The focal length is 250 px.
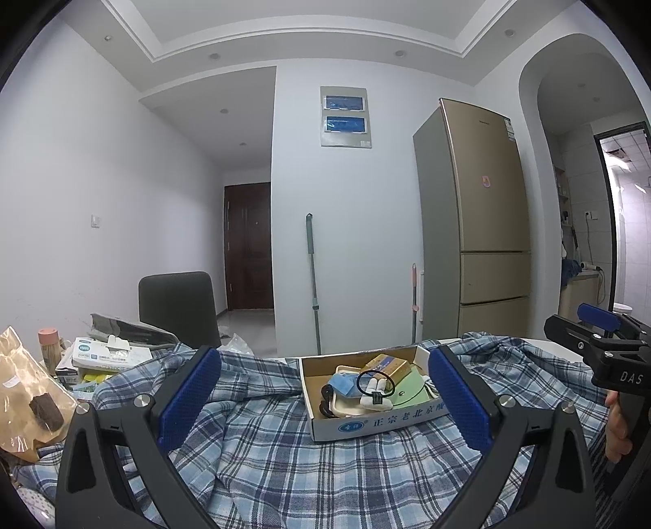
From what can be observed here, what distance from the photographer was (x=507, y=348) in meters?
0.378

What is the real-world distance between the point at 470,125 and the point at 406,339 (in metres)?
1.369

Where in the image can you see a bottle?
(47, 346)

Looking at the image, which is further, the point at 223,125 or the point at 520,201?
the point at 223,125

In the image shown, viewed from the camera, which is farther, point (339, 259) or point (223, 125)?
point (223, 125)

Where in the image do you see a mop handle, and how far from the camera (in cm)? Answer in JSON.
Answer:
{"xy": [313, 281], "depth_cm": 149.0}

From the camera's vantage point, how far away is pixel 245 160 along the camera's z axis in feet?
11.829

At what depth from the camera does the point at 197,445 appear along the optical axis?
20.7cm

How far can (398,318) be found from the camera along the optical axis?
154.7cm

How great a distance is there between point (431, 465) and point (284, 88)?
198.7 cm

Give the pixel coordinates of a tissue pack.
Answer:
(105, 354)

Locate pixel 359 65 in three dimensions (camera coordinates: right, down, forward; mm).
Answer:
(266, -1608, 1402)

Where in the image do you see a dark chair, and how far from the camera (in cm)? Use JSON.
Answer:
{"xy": [174, 309], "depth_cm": 91.4}

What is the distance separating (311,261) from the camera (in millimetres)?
1479

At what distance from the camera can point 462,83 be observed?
4.798ft

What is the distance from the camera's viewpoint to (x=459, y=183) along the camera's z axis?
3.303 ft

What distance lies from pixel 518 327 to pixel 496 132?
1112mm

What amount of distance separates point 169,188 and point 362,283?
225.5 centimetres

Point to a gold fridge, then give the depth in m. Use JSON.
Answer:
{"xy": [476, 227], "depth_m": 1.026}

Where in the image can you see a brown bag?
(28,398)

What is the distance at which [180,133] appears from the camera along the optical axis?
221.4 cm

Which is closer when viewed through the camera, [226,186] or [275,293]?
[275,293]

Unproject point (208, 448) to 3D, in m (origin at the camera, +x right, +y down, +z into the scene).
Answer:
(-0.132, 0.197, 0.210)
